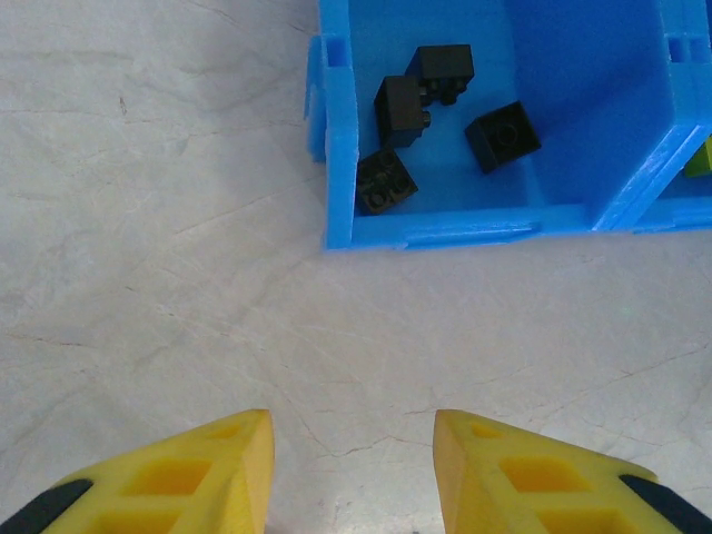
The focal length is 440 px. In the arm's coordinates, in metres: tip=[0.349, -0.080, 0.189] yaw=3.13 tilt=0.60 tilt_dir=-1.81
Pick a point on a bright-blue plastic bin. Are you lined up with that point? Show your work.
Bright-blue plastic bin: at (609, 77)
Where the gripper would land if lowered vertically: (307, 363)
Offset right in the picture ≈ 0.133 m
Offset up in the picture ≈ 0.137 m
Picture right, in the arm's axes = (cos(yaw), sin(yaw)) = (cos(3.13), sin(3.13)) = (-1.000, 0.012)
Picture up, in the arm's axes = (-sin(yaw), cos(yaw)) = (-0.012, -1.000)
Move = offset right * picture right + offset up * picture up = 0.133 * (-1.000, 0.012) + 0.137 * (-0.012, -1.000) = (-0.135, -0.135) m
Goal = tip + move = (0.349, -0.080) + (-0.135, -0.135) = (0.214, -0.215) m
Length of the move = sqrt((-0.135)^2 + (-0.135)^2) = 0.191 m
Lined up (within 0.02 m)? 0.191 >= 0.02, so no
